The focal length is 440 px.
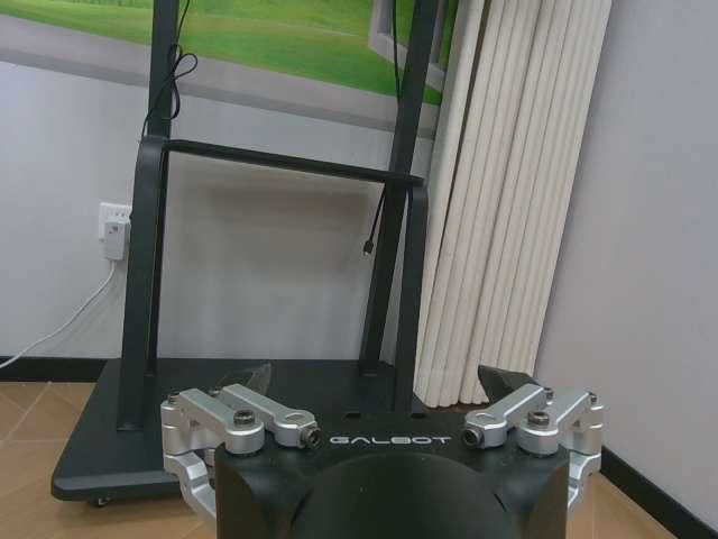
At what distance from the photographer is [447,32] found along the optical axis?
1070mm

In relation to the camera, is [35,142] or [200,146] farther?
[35,142]

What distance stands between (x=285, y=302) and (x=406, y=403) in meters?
0.408

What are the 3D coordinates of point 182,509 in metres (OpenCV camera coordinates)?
(-0.280, 0.388, 0.710)

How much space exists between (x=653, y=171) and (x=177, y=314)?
113.1cm

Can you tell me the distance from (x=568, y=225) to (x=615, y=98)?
31.8 cm

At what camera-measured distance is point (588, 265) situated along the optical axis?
1087 mm

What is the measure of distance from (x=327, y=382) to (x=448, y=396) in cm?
33.0

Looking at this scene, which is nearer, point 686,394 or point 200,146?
point 200,146

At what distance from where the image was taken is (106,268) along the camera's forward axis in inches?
39.35

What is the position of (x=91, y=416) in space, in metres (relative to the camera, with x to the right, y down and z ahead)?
(-0.468, 0.257, 0.776)

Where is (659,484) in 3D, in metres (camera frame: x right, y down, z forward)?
(0.627, 0.436, 0.892)

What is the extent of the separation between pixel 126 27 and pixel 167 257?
491mm

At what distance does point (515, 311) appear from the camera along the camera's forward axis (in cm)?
114.5

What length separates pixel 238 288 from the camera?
109.4 cm

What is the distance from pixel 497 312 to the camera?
1132 mm

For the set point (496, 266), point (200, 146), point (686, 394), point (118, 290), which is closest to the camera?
point (200, 146)

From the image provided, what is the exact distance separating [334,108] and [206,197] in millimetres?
369

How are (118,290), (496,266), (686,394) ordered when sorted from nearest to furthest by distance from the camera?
(686,394) < (118,290) < (496,266)

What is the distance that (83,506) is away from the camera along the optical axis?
27.28 inches

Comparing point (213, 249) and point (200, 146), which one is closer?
point (200, 146)

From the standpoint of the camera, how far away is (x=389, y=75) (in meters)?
1.067

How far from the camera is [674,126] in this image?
903 millimetres
